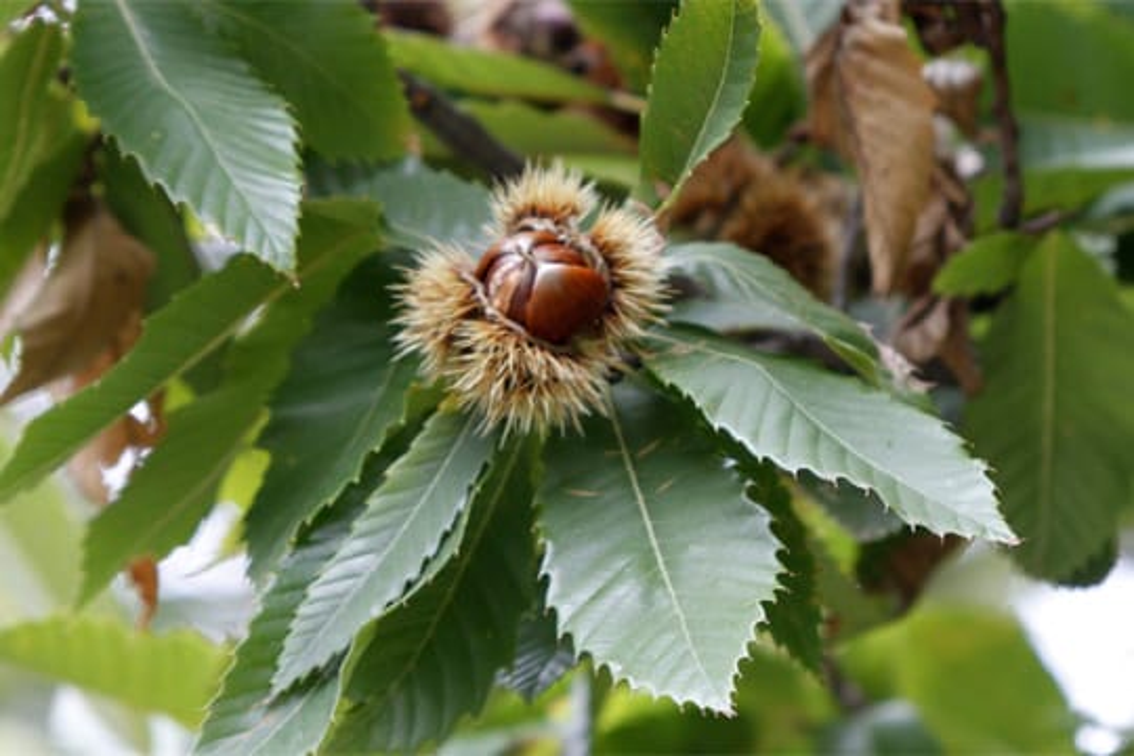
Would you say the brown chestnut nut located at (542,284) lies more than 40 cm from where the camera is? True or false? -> True
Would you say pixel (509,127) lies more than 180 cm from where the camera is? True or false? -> False
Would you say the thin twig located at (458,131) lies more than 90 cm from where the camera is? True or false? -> False
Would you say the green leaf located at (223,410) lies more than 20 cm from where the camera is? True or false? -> True
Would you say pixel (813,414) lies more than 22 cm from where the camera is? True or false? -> True
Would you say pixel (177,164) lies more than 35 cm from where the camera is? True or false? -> True
